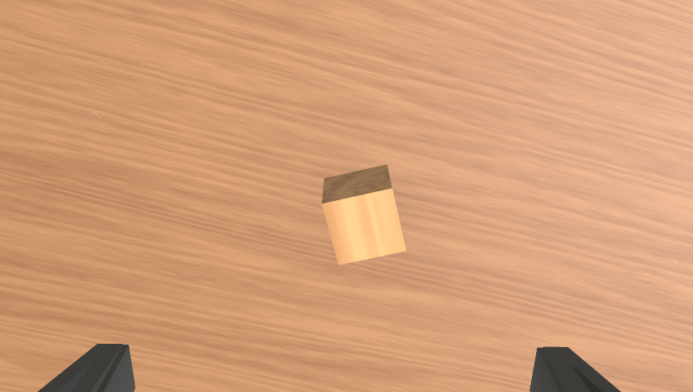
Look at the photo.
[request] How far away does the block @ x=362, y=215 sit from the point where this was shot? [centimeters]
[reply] Around 17.1 cm.
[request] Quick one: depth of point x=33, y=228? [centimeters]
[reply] The camera is 19.6 cm from point x=33, y=228.
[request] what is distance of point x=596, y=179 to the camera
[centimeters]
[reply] Maybe 19.0 cm.
